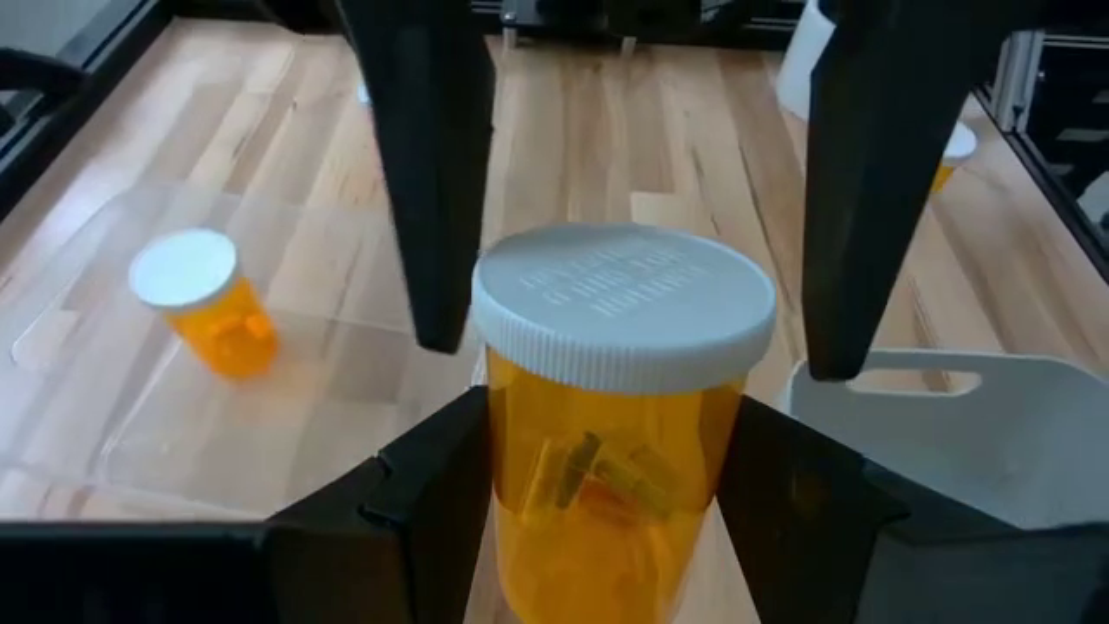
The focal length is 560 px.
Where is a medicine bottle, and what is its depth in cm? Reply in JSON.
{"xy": [616, 399], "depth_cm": 7.4}
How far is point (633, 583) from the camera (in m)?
0.09
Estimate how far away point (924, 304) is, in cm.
34.4
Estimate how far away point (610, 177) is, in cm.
40.0
